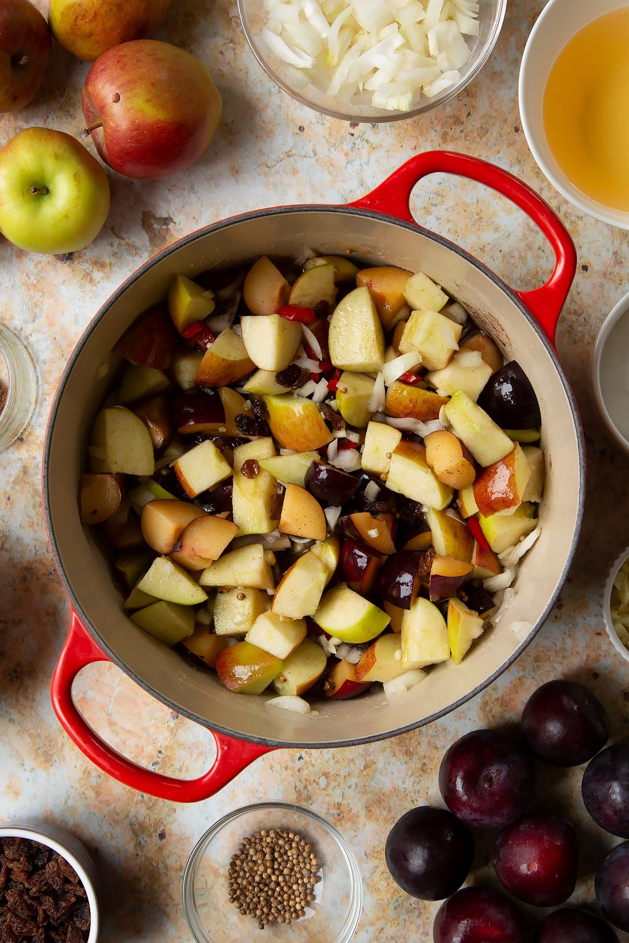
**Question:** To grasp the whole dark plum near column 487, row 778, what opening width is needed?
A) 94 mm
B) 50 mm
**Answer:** B

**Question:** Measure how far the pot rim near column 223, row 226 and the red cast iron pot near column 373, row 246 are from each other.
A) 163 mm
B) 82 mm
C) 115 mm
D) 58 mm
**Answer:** B

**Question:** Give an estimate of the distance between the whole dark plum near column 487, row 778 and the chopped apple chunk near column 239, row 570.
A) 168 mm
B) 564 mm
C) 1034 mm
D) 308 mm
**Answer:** A

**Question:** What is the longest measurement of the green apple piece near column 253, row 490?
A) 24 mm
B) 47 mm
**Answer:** B

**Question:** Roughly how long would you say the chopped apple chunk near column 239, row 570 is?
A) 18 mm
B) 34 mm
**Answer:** B

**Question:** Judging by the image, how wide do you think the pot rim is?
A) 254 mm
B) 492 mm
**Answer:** A

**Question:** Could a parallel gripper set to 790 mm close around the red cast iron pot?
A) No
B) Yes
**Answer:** B

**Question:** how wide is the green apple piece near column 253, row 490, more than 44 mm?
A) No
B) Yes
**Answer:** A

